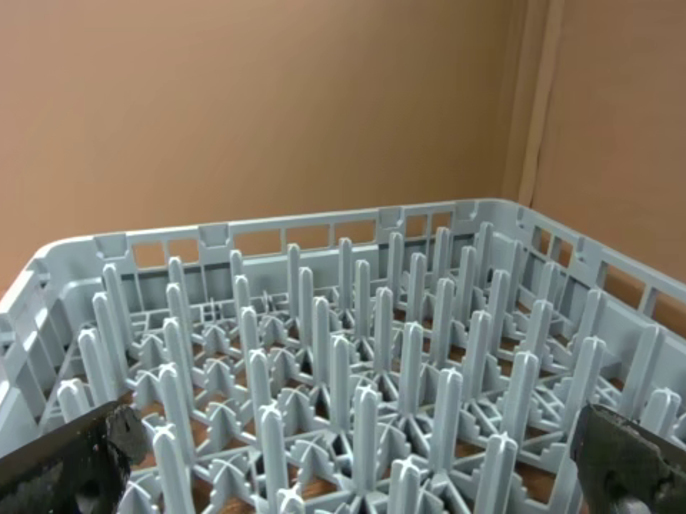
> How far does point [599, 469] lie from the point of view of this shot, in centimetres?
about 8.5 cm
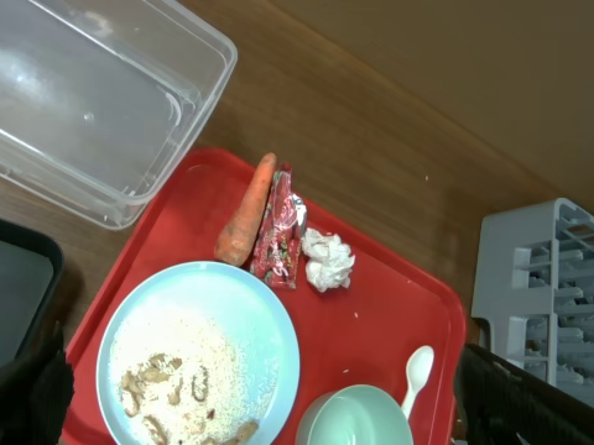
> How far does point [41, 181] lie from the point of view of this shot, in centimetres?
about 33.1 cm
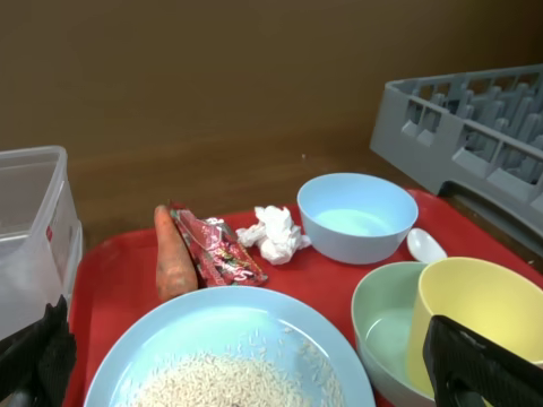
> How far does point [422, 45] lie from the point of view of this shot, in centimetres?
about 72.1 cm
